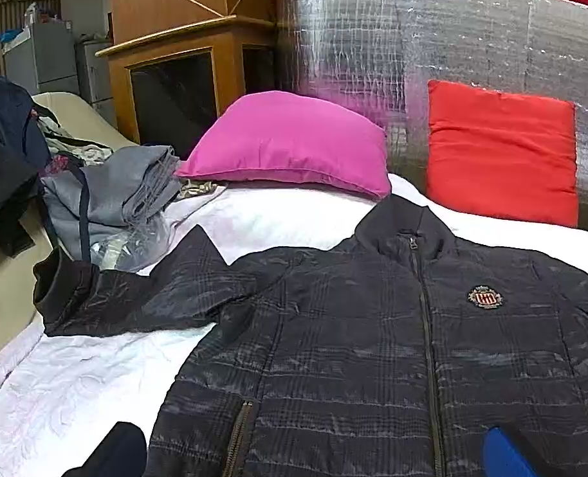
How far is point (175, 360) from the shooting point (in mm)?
431

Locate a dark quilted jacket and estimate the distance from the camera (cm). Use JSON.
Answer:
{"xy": [380, 384], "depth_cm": 35.3}

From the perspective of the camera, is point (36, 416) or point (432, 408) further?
point (36, 416)

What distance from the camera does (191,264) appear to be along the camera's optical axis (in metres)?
0.502

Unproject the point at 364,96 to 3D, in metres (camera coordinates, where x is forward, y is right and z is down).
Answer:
(1.050, 0.189, -0.403)

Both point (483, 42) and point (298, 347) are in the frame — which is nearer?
point (298, 347)

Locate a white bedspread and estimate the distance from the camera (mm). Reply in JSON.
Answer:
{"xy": [44, 402], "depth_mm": 386}

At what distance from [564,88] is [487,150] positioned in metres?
0.329

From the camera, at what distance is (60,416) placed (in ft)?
1.197

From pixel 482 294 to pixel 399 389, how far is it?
0.704ft

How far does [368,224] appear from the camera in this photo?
0.656 metres

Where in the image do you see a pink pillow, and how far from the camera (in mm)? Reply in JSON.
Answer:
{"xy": [289, 142], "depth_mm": 705}

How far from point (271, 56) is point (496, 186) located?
696 mm

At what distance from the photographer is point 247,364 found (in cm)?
38.5

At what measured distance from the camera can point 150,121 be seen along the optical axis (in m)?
1.046

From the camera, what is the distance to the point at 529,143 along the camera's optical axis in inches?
32.50

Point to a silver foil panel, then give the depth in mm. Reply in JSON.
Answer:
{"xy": [477, 31], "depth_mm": 864}

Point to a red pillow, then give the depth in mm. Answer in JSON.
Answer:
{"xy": [502, 152], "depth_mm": 839}

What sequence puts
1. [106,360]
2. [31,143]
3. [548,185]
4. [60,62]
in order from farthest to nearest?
[60,62] → [548,185] → [31,143] → [106,360]

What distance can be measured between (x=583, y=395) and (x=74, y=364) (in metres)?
0.608

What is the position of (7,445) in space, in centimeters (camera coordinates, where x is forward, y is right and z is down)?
(32.4, -34.2, 21.8)

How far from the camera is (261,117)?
76.5 centimetres
